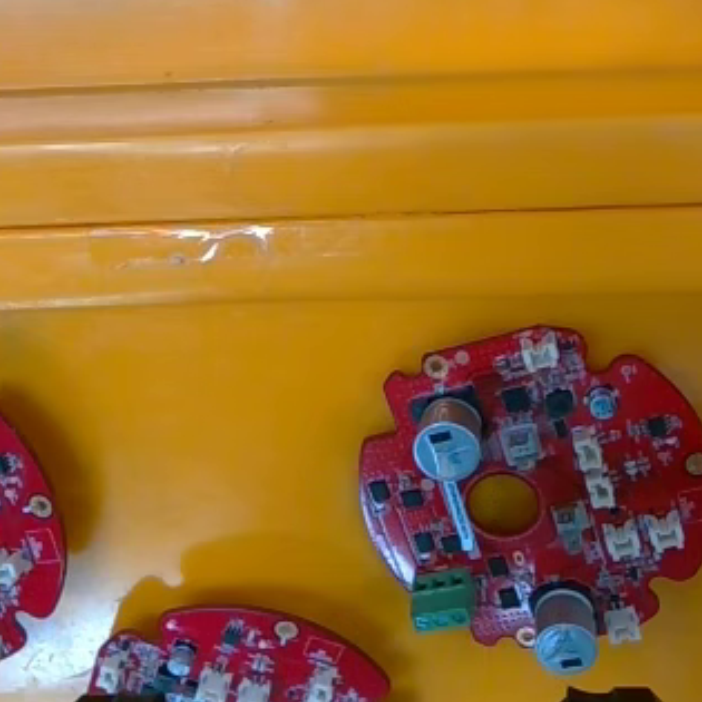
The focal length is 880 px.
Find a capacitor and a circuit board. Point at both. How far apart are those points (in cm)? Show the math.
Capacitor: at (567, 631), depth ≈ 22.0 cm
Circuit board: at (618, 478), depth ≈ 21.9 cm
Offset across the image ≈ 4.1 cm
Depth offset = 22.0 - 21.9 = 0.1 cm
Distance = √(offset across the image² + depth offset²) = √(4.1² + 0.1²) = 4.1 cm
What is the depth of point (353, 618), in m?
0.248
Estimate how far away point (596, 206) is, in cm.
14.9
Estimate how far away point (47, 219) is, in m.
0.151
